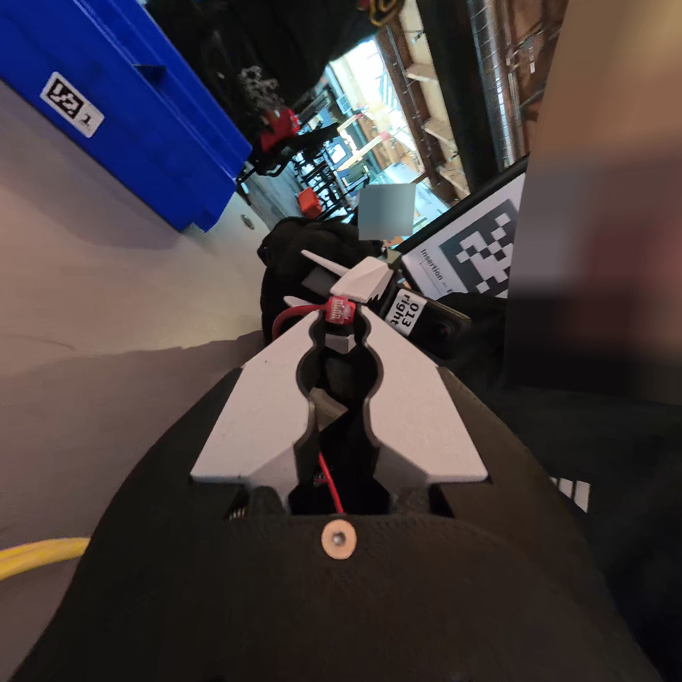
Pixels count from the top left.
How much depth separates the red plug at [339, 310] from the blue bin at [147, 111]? I'd say 13.8 cm.
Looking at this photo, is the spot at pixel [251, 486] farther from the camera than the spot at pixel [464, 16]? No
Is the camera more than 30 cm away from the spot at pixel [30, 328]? No
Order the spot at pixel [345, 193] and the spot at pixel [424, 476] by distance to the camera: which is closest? The spot at pixel [424, 476] is closer.
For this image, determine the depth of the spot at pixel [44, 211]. Somewhere near 22.8 cm.
